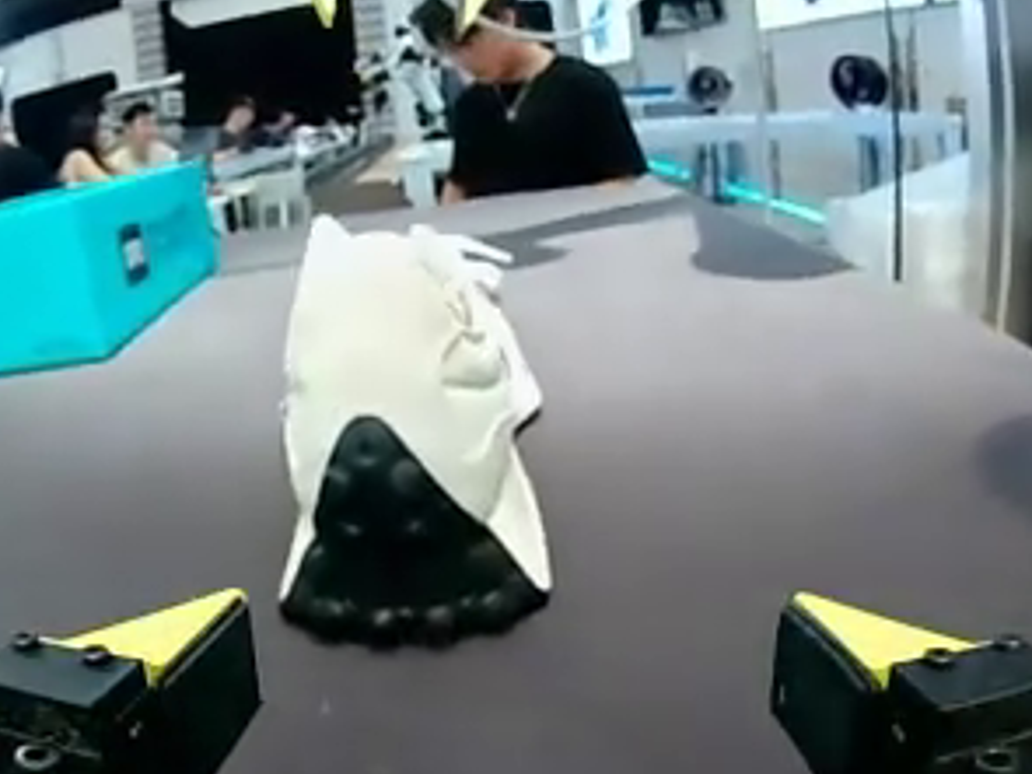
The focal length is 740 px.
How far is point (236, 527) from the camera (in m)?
0.295
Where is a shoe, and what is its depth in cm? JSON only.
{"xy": [414, 544], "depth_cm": 20.7}
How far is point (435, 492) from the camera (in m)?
0.205
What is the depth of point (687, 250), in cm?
70.9
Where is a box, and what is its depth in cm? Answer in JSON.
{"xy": [57, 274], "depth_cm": 52.2}
